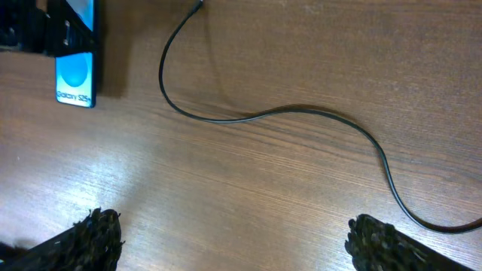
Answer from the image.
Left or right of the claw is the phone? Left
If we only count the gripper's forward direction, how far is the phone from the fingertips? ~10.9 inches
